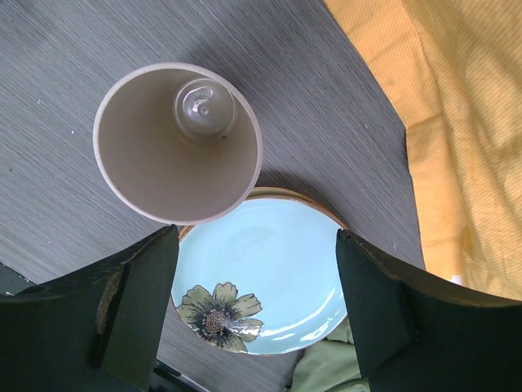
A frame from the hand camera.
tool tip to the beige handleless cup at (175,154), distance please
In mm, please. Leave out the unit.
127

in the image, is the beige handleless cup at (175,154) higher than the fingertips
yes

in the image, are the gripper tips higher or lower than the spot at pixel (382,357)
higher

